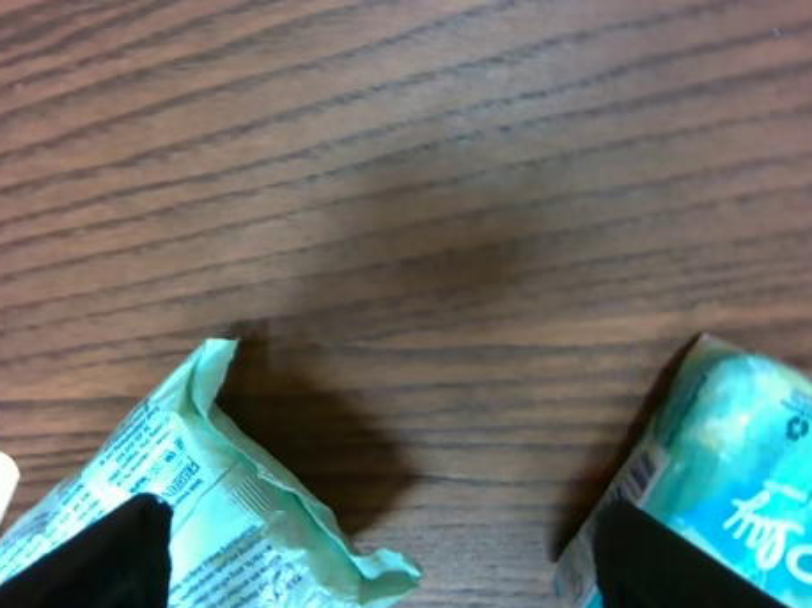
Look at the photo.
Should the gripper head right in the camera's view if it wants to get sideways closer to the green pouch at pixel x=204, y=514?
No
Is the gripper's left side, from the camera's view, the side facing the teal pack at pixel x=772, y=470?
No
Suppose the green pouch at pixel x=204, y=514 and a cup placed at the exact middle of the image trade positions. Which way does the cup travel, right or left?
Left
